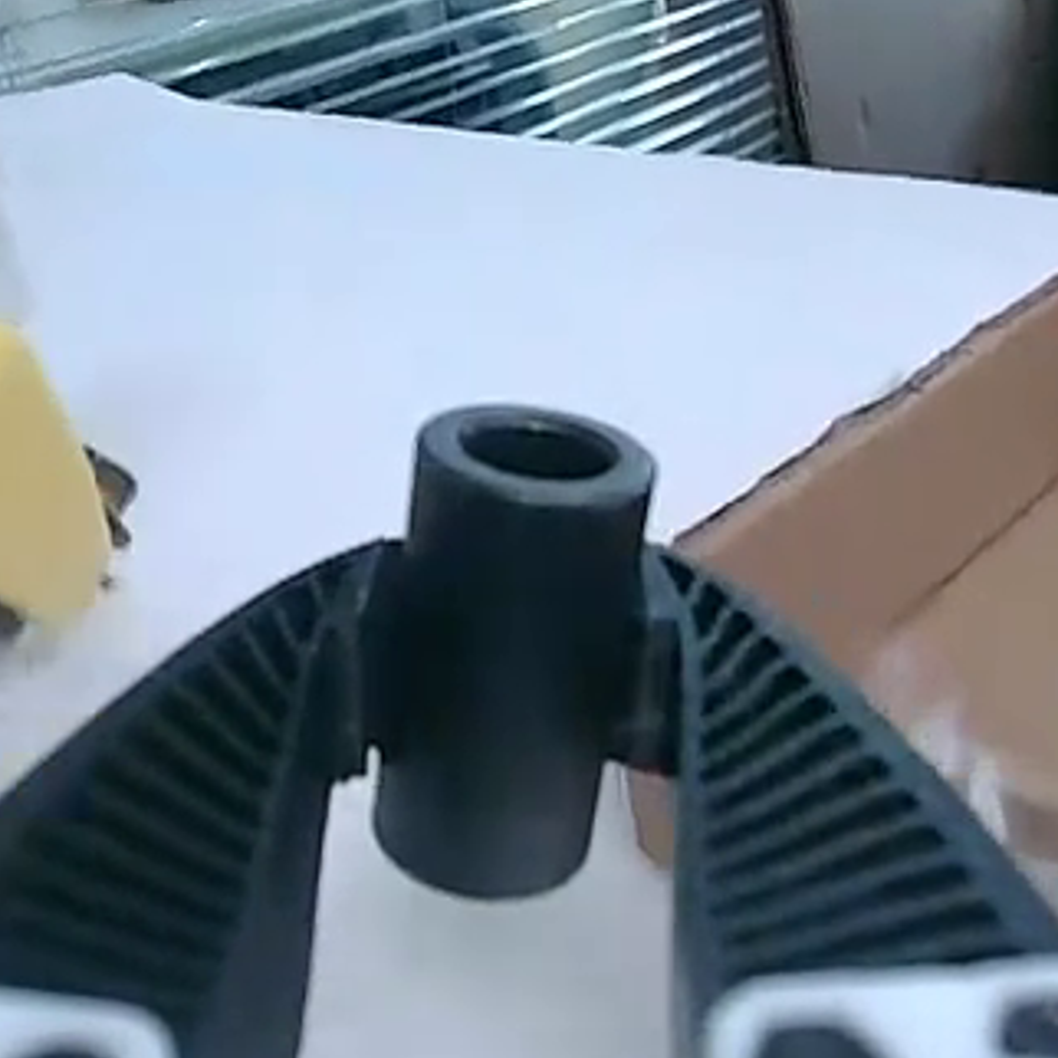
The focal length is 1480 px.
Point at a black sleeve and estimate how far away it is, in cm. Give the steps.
Location: (524, 688)
Edge pixels: (522, 405), (522, 898)
Size in pixels = 898 - 405 = 493 px
Actual size ≈ 3.9 cm
Depth = focal length * actual size / size in pixels = 1480 * 3.9 / 493 = 11.7 cm
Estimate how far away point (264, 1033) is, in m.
0.090
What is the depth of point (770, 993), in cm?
7.7
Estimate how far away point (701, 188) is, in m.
0.469
